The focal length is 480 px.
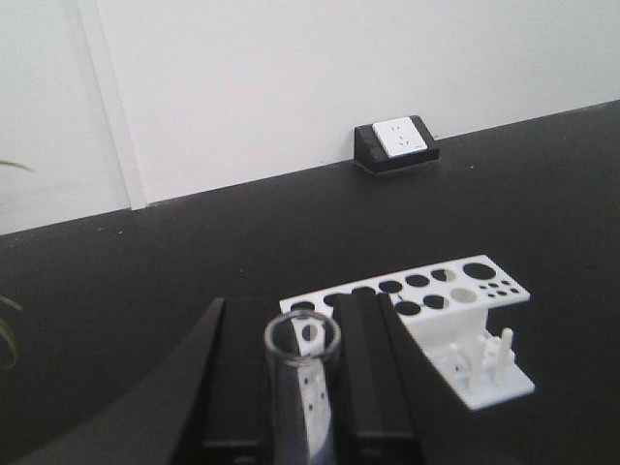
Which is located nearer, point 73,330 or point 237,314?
point 237,314

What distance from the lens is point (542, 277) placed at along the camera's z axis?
60.6 cm

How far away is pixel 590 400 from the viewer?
442 mm

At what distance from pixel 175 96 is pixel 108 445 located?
787 mm

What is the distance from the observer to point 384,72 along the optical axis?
0.928 metres

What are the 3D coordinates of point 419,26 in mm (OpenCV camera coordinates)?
(229, -352, 913)

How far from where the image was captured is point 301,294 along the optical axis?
23.84 inches

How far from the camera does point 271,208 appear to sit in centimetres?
81.7

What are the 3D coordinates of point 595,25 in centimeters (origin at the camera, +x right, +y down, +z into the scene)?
(66.6, -41.8, 108.0)

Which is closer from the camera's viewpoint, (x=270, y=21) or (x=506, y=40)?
(x=270, y=21)

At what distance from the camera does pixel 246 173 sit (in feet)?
2.987

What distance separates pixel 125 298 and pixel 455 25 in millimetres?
785

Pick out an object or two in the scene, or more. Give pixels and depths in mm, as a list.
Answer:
- black worktop (146,263): 690 mm
- narrow upright tube (301,401): 91 mm
- white rack (426,292): 448 mm
- wall socket (397,140): 935 mm

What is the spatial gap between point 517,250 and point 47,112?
71.9cm

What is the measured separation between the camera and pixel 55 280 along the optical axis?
2.183ft

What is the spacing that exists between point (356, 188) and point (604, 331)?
1.475 feet

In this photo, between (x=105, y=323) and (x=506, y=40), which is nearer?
(x=105, y=323)

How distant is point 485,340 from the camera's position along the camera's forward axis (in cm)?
49.4
